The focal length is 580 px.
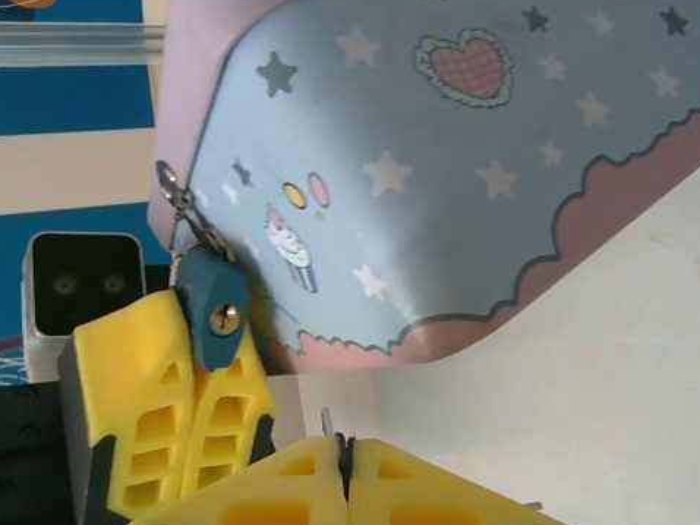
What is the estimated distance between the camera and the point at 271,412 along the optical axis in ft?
0.534

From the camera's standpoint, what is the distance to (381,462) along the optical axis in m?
0.082

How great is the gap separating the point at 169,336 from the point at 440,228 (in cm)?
8.3

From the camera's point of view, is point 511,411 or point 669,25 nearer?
point 669,25

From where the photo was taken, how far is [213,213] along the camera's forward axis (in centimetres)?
13.7

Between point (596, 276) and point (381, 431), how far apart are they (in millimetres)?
280

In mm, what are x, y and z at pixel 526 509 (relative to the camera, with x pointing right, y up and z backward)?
(21, -30, -70)

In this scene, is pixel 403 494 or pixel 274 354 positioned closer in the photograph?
pixel 403 494

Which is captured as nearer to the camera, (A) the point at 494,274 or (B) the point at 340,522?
(B) the point at 340,522

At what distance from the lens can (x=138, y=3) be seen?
75.3 cm

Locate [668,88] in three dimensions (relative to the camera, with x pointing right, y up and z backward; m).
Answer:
(0.060, 0.033, -0.108)

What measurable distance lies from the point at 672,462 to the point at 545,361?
66mm

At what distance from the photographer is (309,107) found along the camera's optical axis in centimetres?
8.8

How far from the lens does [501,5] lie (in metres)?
0.097

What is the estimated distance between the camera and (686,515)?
185 millimetres

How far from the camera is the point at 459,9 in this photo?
94 mm

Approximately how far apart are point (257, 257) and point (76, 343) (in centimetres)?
6.0

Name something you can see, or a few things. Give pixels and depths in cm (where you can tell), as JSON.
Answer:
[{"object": "tin", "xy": [507, 118], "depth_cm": 9.3}, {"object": "padlock", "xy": [207, 305], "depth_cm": 13.7}, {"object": "key", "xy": [327, 421]}]
